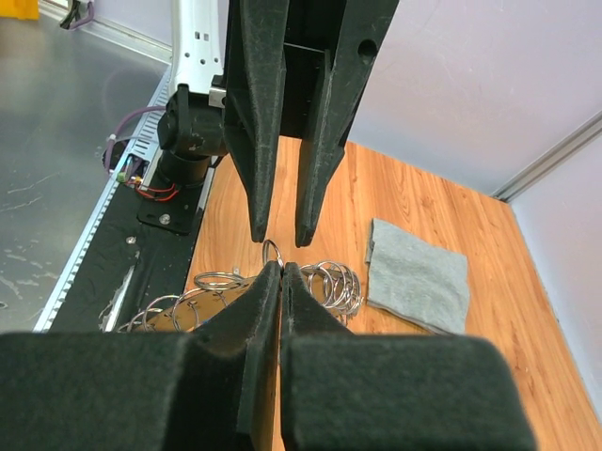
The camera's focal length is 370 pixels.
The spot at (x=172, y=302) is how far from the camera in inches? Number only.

17.0

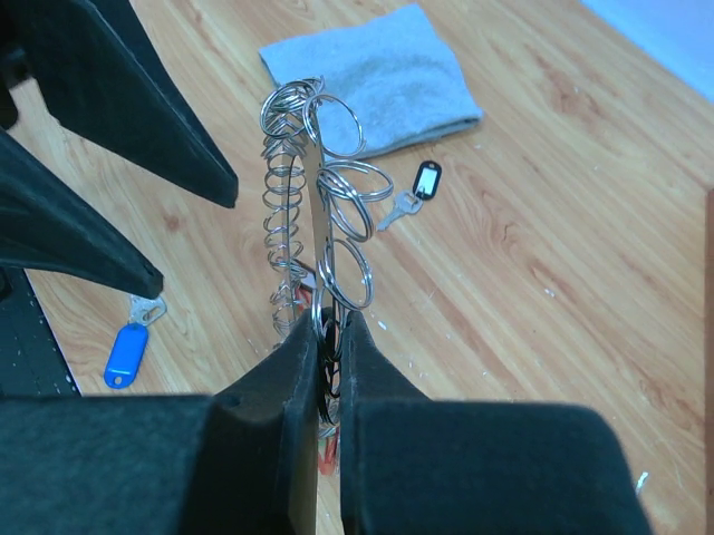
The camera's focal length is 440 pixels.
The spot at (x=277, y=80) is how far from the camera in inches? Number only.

17.0

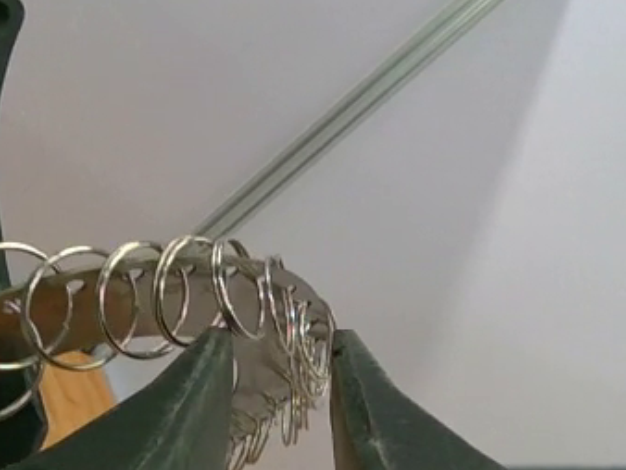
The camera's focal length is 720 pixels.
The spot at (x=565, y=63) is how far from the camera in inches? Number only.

33.9

